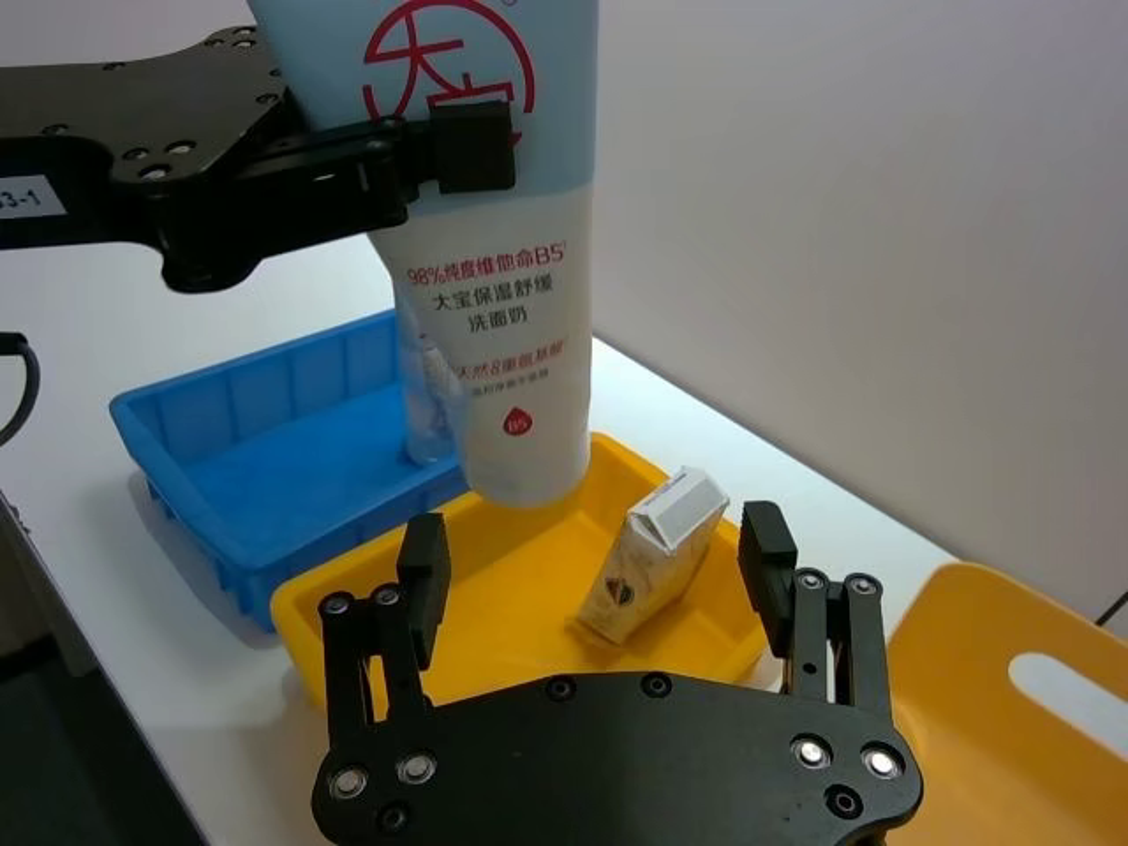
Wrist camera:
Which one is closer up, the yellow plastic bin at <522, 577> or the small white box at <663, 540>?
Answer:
small white box
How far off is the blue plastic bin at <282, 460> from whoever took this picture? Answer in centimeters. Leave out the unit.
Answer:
50.8
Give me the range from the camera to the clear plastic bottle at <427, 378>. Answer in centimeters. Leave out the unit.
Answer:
46.5
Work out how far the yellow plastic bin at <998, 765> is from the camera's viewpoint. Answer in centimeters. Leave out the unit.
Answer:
39.7
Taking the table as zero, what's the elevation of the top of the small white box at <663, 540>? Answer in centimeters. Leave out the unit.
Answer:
11.4
